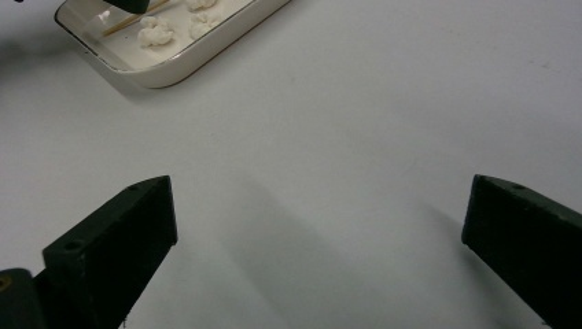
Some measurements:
Operator: Along the viewing direction, how far away is point x=464, y=278?
Robot: 93 millimeters
Operator: Locate the tray with one point.
Robot: x=172, y=67
Operator: Check the photo: how much farther is point x=456, y=70 than point x=563, y=311?
Robot: 83 millimeters
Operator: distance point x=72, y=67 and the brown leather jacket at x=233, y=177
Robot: not found
